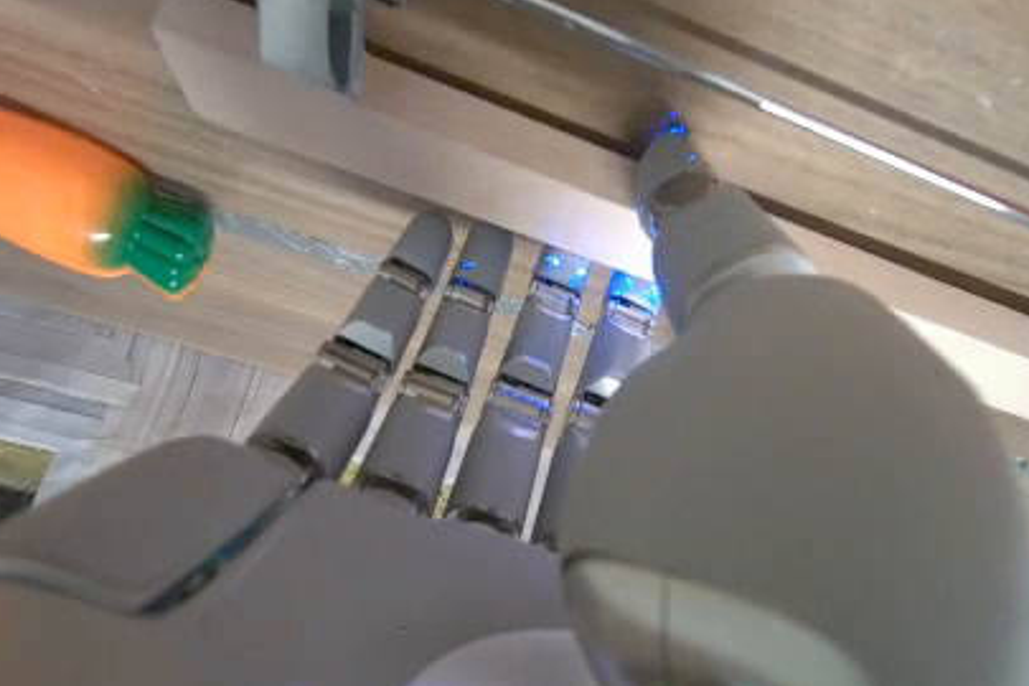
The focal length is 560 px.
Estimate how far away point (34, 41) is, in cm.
14.9
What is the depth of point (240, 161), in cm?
18.0
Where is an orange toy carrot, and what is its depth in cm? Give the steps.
Pixel: (52, 189)
Endpoints: (7, 239), (62, 130)
Apparent size = sqrt((62 - 7)**2 + (239 - 130)**2) = 122 px
Actual size ~ 3.7 cm
Depth = focal length * actual size / apparent size = 560 * 3.7 / 122 = 17.0 cm
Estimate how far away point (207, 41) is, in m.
0.115
